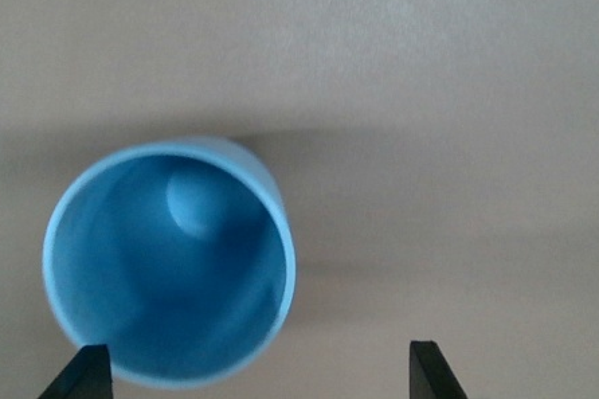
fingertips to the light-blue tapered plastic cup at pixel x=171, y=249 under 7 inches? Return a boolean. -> true
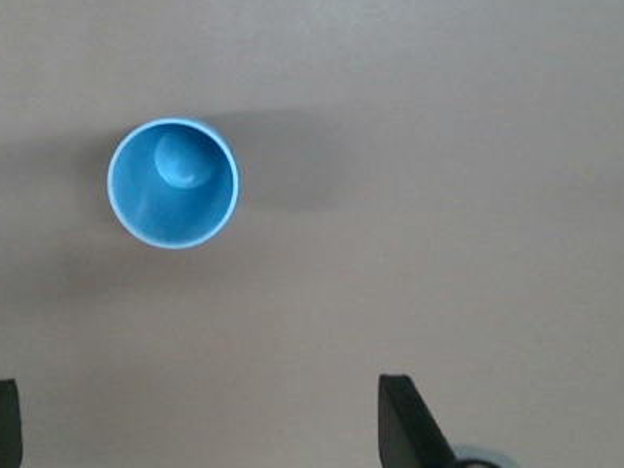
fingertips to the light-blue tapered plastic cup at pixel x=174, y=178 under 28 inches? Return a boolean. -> true
